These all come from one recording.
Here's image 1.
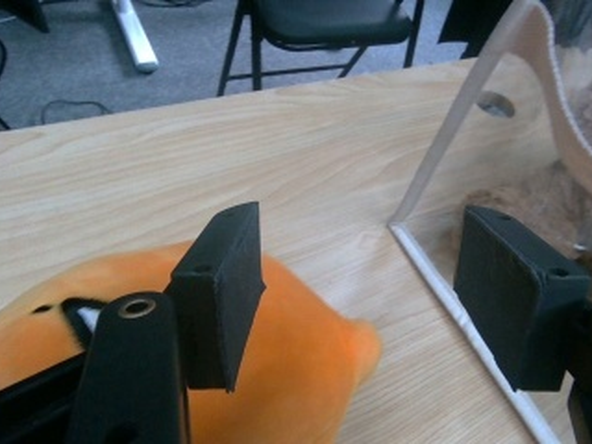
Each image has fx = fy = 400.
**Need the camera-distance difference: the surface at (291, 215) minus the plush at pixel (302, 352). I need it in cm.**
15.8 cm

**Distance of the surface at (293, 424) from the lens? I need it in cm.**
13.3 cm

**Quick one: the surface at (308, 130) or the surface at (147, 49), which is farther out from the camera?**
the surface at (147, 49)

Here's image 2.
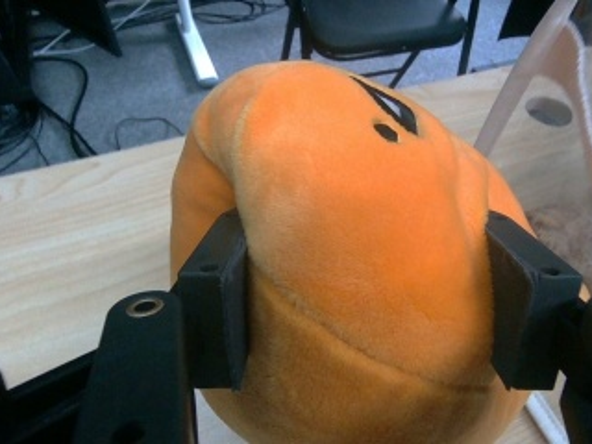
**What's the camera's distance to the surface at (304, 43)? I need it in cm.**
85.4 cm

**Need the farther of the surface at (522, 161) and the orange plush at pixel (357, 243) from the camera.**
the surface at (522, 161)

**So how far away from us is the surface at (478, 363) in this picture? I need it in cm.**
8.2 cm

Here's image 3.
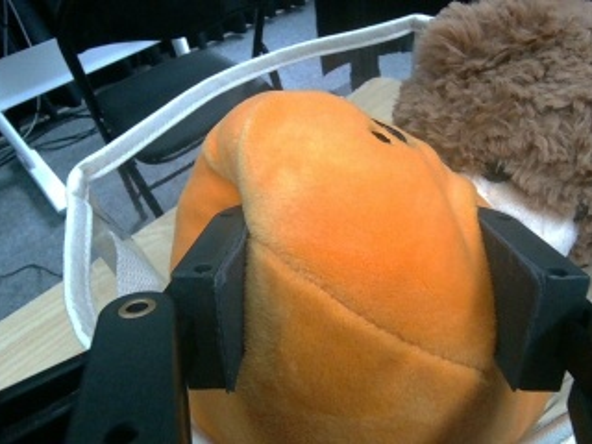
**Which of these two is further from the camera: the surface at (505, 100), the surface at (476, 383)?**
the surface at (505, 100)

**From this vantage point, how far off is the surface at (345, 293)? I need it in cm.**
7.8 cm

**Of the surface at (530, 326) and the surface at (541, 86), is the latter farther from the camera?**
yes

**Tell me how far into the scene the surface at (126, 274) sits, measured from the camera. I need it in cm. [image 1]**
14.6 cm

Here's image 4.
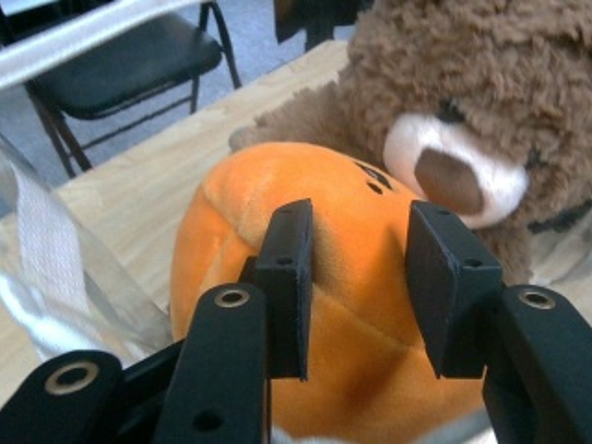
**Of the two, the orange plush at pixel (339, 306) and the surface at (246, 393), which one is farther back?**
the orange plush at pixel (339, 306)

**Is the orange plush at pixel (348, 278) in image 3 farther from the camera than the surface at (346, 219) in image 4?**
no

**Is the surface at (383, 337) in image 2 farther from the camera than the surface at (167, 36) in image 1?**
no

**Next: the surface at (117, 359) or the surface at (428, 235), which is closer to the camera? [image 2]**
the surface at (117, 359)

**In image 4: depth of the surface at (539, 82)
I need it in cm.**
13.4 cm

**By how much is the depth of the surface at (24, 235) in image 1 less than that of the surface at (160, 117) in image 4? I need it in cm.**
115.0 cm

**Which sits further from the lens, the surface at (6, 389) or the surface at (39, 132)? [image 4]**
the surface at (39, 132)

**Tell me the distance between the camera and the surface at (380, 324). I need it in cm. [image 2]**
7.8 cm

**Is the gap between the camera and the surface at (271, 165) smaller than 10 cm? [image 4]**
no

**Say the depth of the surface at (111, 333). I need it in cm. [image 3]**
6.6 cm

